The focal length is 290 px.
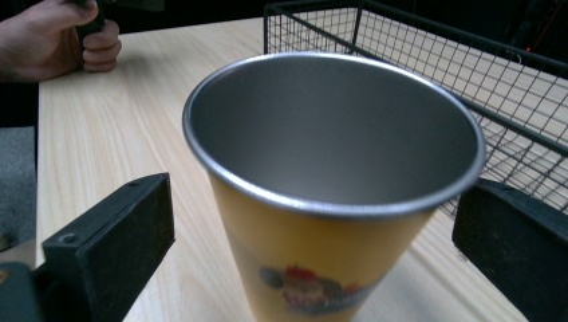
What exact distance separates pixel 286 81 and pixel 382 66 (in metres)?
0.039

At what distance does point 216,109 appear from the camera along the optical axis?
0.102 meters

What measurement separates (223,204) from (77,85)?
339 millimetres

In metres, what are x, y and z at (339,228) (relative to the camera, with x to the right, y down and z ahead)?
(0.012, 0.015, 0.062)

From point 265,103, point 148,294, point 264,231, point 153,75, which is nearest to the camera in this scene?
point 264,231

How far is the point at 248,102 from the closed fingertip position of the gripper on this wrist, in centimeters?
3.8

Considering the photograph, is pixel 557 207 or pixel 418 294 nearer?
pixel 418 294

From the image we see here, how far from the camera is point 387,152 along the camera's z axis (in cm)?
12.0

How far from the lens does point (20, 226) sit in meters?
0.993

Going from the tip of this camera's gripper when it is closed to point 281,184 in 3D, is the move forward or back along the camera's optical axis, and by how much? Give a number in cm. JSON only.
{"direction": "forward", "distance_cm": 3.3}

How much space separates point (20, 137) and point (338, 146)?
5.709ft

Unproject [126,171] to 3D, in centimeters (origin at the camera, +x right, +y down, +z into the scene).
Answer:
(-12.0, 0.8, 22.2)

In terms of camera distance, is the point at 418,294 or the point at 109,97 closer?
the point at 418,294

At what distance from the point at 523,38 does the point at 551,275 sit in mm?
2058

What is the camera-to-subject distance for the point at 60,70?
333 mm

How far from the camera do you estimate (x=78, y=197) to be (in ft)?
0.657

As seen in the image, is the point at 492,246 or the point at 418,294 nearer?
the point at 492,246

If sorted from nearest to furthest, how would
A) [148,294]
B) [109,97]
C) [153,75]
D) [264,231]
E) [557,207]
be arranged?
[264,231], [148,294], [557,207], [109,97], [153,75]

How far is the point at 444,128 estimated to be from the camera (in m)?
0.095

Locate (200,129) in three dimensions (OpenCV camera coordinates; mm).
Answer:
(-25, -9, 88)

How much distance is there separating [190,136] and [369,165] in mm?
84

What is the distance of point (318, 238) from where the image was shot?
0.216 ft

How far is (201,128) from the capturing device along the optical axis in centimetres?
8.9

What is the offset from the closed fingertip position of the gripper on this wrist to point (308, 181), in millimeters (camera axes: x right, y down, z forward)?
(4, 4, 35)

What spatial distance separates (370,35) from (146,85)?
377 millimetres

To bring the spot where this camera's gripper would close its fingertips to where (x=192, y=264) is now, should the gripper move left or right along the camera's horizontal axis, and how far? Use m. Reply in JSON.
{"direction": "left", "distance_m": 0.061}

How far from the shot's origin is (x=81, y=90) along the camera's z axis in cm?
31.5
